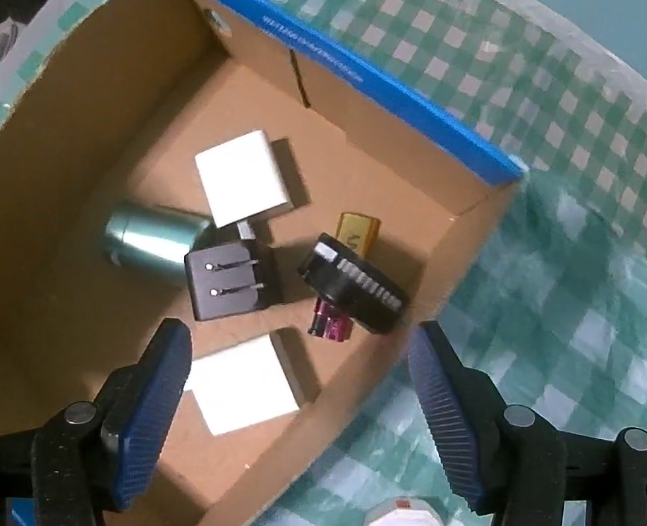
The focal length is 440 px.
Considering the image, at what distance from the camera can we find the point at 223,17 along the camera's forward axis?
0.742 ft

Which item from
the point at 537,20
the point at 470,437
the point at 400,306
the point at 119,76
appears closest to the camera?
the point at 470,437

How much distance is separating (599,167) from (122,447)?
75.3 cm

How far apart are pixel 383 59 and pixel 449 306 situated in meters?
0.521

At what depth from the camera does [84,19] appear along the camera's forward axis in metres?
0.182

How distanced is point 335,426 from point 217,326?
133 mm

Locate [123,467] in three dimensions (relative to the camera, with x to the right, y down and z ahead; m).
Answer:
(-0.035, 0.038, 0.067)

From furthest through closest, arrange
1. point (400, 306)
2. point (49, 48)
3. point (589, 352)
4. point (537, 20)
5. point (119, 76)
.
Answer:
point (537, 20)
point (49, 48)
point (589, 352)
point (119, 76)
point (400, 306)

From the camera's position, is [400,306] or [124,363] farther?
[124,363]

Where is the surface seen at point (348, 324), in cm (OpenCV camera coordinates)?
(1.6, 3.9, 27.2)

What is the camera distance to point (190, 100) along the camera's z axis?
29.3 centimetres

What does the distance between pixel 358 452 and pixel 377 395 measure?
43mm

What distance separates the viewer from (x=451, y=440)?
8.5cm

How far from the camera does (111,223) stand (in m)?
0.248

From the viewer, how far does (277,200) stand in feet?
0.852

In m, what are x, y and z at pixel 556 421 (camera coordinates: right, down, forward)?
(0.167, 0.117, 0.267)

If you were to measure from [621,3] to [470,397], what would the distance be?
27.01 inches

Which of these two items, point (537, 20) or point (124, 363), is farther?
point (537, 20)

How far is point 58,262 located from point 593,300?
398 millimetres

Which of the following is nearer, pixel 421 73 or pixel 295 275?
pixel 295 275

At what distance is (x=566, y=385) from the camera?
0.268 metres

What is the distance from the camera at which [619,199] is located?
23.85 inches

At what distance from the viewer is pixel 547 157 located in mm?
605
